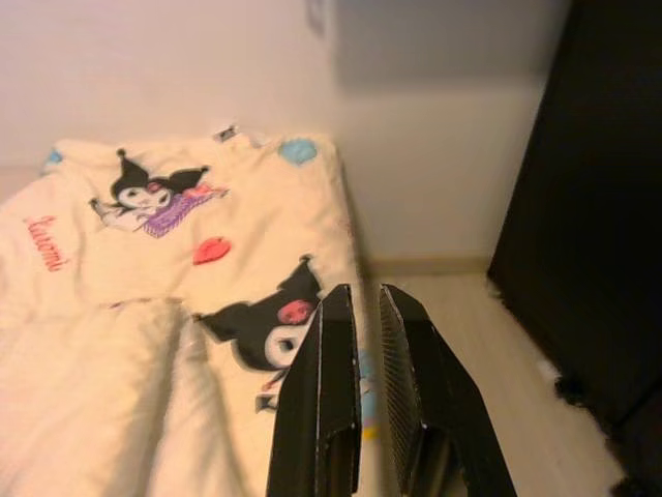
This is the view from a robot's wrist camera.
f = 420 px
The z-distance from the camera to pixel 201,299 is 61 centimetres.
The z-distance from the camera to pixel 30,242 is 70 centimetres.
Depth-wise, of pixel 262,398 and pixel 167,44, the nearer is pixel 262,398.
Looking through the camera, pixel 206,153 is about 93 centimetres away.
